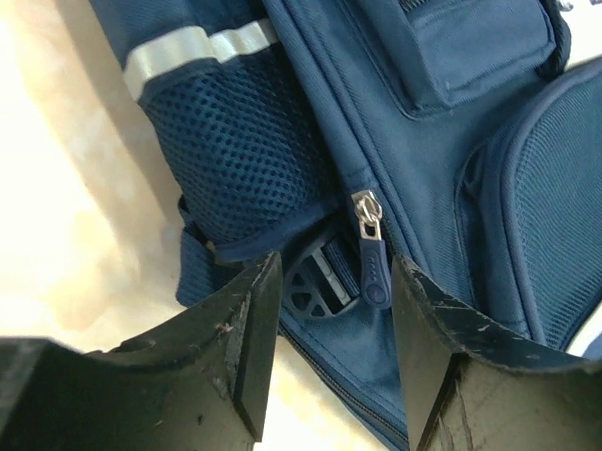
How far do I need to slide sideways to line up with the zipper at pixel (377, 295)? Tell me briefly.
Probably 16 mm right.
